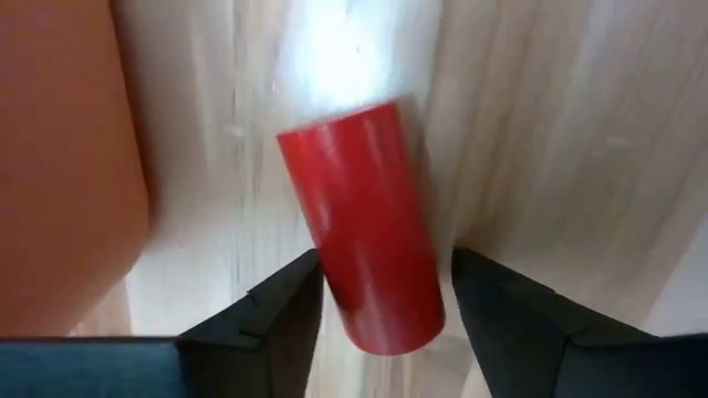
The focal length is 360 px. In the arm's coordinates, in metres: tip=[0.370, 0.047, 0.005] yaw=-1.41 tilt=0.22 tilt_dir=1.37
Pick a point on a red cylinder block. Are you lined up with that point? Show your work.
Red cylinder block: pixel (363, 221)
Spot straight below the gripper: (390, 264)
Error right in the image ~ -0.004 m
Error up in the image ~ 0.021 m
Image right, in the arm's axes = (cos(yaw), sin(yaw)) = (cos(-1.41), sin(-1.41)) = (0.160, -0.987)
Image up, in the arm's axes = (-sin(yaw), cos(yaw)) = (0.987, 0.160)
Move = error right * image right + error up * image up = -0.004 * (0.160, -0.987) + 0.021 * (0.987, 0.160) = (0.020, 0.007) m
Target = tip + move = (0.370, 0.047) + (0.020, 0.007) = (0.390, 0.054) m
Length of the move = sqrt(0.020**2 + 0.007**2) = 0.021 m
Lined up (within 0.02 m)? 0.021 >= 0.02, so no
